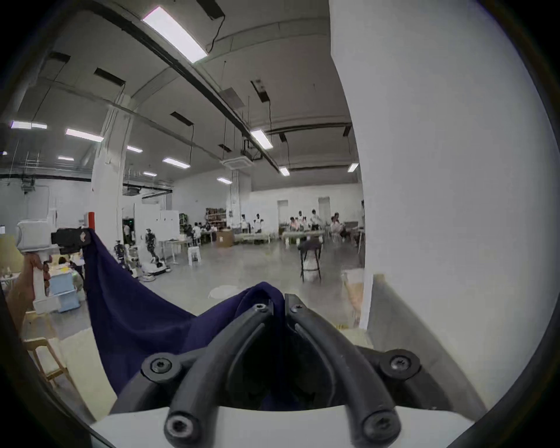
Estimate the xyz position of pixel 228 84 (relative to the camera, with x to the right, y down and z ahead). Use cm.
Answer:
(-159.5, -433.3, 377.2)

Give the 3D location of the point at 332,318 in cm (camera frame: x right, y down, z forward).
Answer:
(63.4, 114.8, 175.3)

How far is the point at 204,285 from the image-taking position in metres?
3.018

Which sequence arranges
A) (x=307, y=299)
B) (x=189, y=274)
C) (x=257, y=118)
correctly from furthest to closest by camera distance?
(x=257, y=118)
(x=189, y=274)
(x=307, y=299)

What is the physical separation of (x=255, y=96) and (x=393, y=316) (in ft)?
20.967

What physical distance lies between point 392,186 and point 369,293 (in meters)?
0.868

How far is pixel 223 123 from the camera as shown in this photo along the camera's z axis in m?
5.866

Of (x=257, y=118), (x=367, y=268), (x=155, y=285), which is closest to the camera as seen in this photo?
(x=367, y=268)

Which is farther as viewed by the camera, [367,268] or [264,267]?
[264,267]

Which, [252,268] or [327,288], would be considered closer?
[327,288]

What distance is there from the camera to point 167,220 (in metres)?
5.212

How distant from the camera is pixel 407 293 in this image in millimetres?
545

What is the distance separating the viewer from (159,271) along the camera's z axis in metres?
3.388

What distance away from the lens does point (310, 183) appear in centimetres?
820.2

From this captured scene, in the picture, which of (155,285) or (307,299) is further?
(155,285)

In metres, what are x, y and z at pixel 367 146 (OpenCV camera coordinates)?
(0.633, -0.567, 1.017)

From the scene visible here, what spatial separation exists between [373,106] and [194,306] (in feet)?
10.023

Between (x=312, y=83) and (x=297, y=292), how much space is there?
5.828 meters

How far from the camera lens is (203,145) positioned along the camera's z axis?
741.8 centimetres

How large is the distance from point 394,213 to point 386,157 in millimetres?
310

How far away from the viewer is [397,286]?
0.653 metres

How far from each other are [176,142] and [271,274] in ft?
24.303

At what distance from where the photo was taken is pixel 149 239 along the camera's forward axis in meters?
3.441
